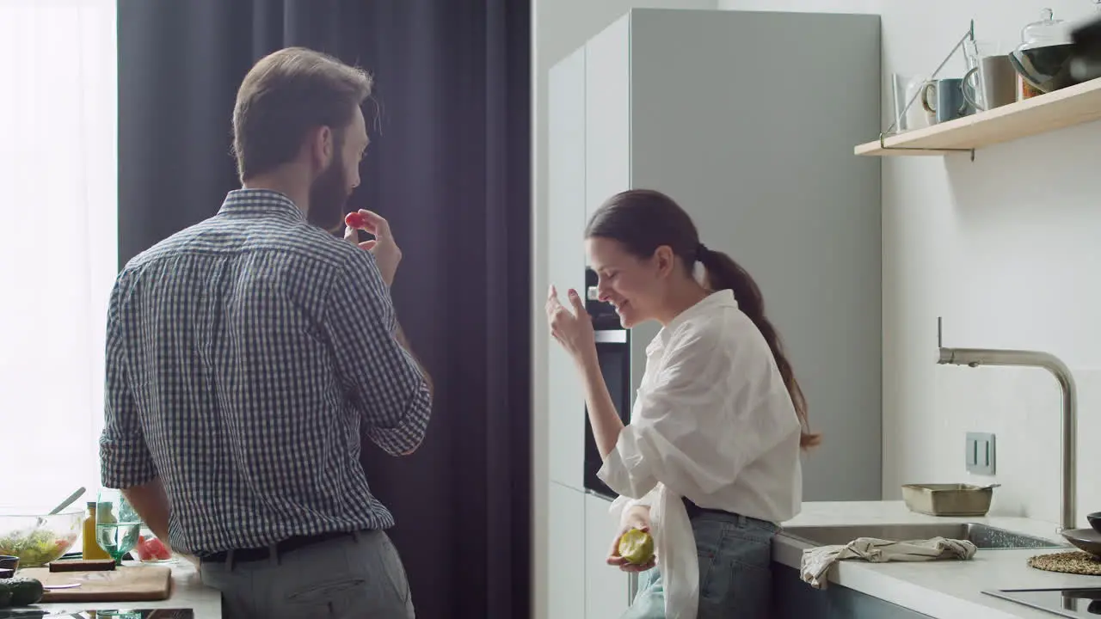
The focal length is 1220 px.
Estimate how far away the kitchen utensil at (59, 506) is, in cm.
211.5
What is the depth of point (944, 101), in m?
2.48
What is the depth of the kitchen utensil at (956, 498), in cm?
241.6
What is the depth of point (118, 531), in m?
2.09
